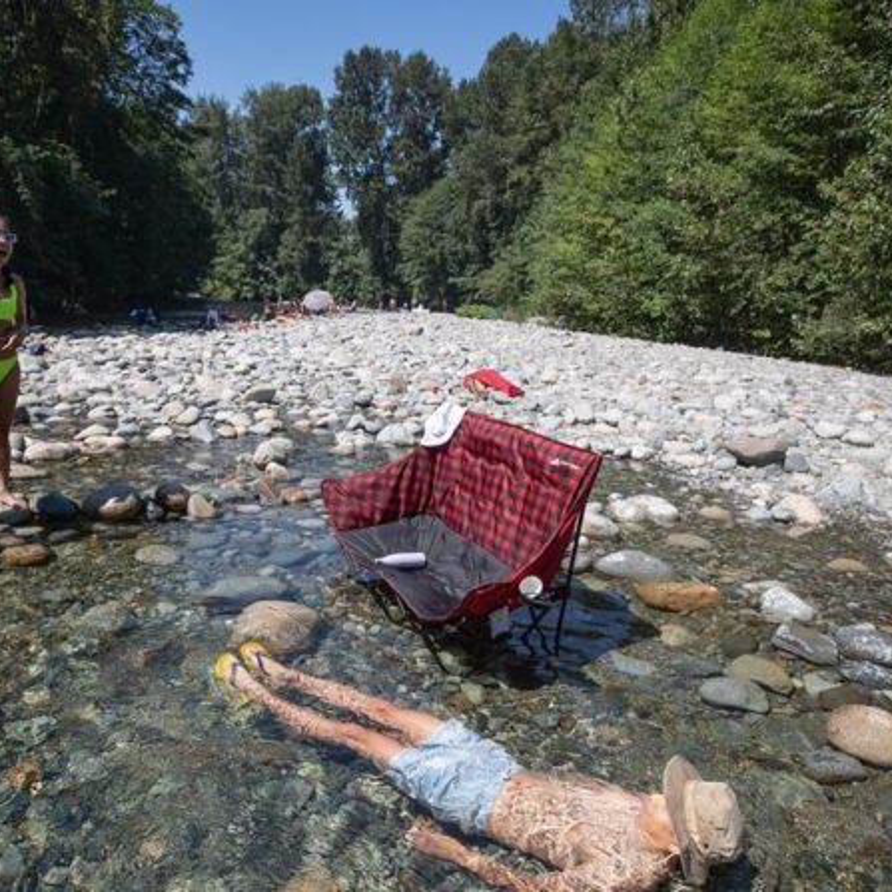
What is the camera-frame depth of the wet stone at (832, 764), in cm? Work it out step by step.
Edges: (796, 759), (867, 776)
Physical size across the view ≈ 35.0 cm
Size in pixels = √((867 − 796)² + (776 − 759)²) = 73 px
Focal length ≈ 700 px
Distance from the camera = focal length × physical size / size in pixels = 700 × 35.0 / 73 = 335.6 cm
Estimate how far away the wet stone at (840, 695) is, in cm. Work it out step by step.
Edges: (814, 704), (871, 695)
Physical size across the view ≈ 32.6 cm
Size in pixels = √((871 − 814)² + (704 − 695)²) = 58 px
Distance from the camera = focal length × physical size / size in pixels = 700 × 32.6 / 58 = 393.4 cm
